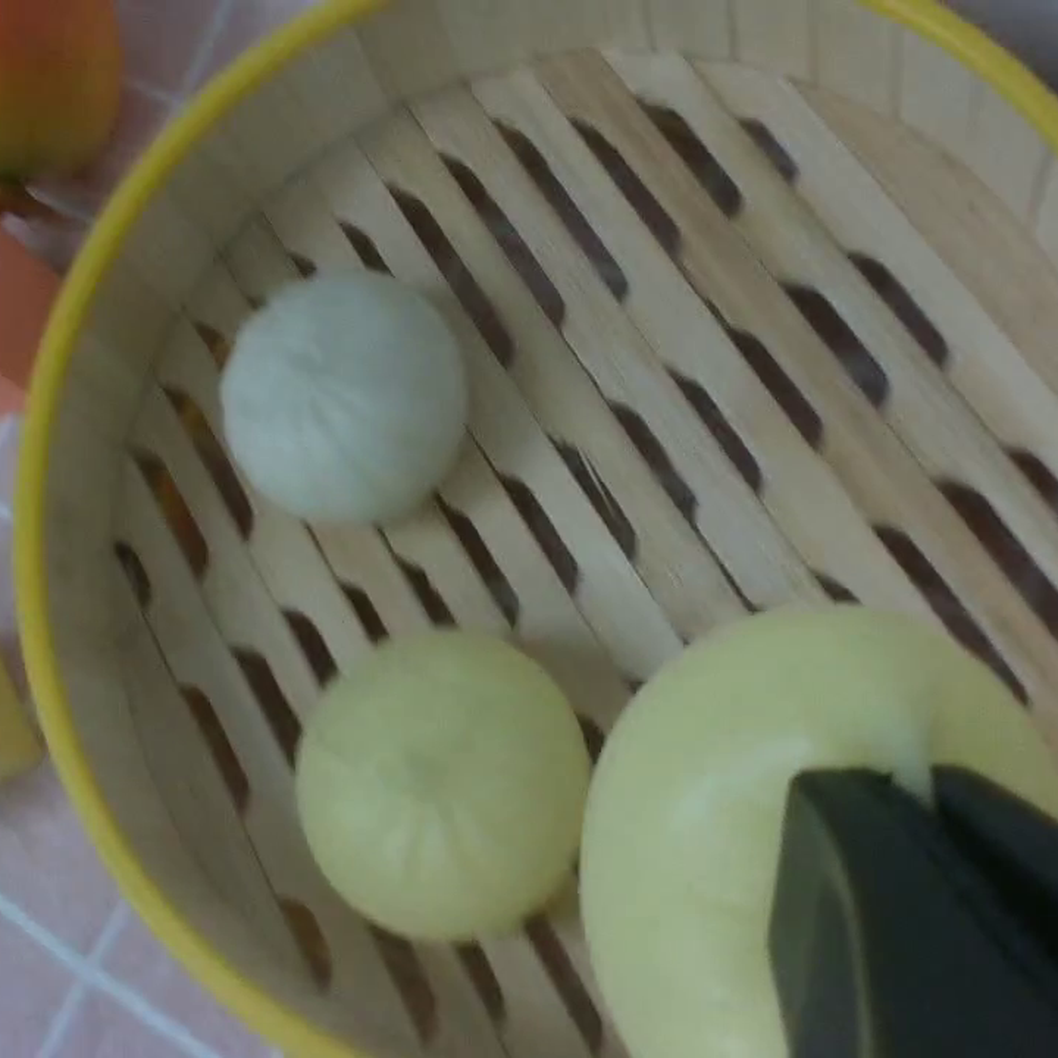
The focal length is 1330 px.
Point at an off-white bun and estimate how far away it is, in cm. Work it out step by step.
Location: (347, 379)
Edge pixels: (344, 274), (344, 522)
Span in the image = 522 - 274 = 248 px
Real span: about 5.5 cm
Depth = focal length * real span / span in the image = 1330 * 5.5 / 248 = 29.5 cm
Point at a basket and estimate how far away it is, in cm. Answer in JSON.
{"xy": [778, 244], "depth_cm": 28.9}
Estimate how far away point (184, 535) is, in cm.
31.7
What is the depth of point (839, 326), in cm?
28.5
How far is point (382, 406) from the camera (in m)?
0.280
